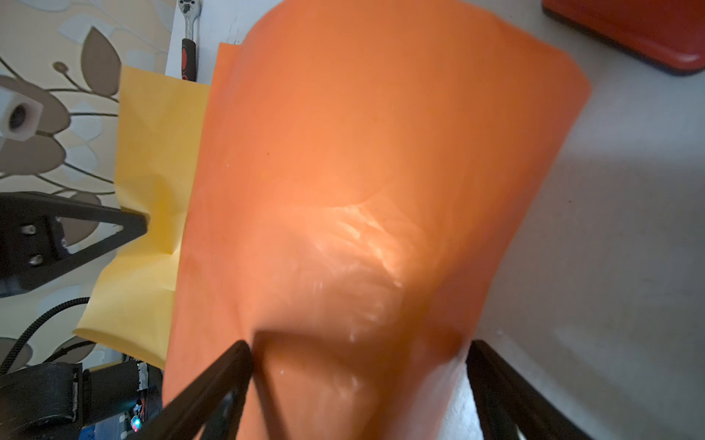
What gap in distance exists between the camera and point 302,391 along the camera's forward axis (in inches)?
3.43

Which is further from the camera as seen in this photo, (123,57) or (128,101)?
(123,57)

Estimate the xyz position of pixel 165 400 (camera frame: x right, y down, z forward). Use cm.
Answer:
(-12.5, 11.2, 15.7)

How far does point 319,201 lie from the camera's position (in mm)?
71

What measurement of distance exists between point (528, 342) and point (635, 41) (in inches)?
4.34

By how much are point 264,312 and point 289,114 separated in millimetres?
68

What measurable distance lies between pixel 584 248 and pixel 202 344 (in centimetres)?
18.2

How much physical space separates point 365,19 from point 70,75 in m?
0.701

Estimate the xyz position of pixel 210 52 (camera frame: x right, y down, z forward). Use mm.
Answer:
(-217, -220, 355)

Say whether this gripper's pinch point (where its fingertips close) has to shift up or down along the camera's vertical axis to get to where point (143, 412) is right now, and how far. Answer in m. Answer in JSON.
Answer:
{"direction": "down", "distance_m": 0.219}

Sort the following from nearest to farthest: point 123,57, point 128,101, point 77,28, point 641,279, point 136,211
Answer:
point 641,279 < point 128,101 < point 136,211 < point 77,28 < point 123,57

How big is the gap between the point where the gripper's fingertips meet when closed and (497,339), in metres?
0.065

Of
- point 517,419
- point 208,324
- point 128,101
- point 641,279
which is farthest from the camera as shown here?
point 128,101

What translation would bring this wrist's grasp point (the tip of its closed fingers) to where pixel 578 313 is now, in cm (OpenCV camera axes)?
(8.5, -1.4, 0.0)

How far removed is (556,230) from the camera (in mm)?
101

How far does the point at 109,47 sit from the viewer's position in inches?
19.16

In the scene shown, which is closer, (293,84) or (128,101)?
(293,84)

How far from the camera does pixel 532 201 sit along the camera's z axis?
0.105m

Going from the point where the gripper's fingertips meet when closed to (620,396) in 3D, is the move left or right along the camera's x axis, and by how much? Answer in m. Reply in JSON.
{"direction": "right", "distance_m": 0.093}

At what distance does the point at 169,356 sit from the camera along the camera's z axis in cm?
15.5

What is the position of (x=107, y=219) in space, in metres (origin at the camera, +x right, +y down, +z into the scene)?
(-0.222, 0.005, 0.215)

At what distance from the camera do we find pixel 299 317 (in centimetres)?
8.8

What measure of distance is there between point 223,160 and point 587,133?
0.486ft

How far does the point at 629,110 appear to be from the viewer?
90 mm

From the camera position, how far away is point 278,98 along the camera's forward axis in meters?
0.077

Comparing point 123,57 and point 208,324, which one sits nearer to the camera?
point 208,324
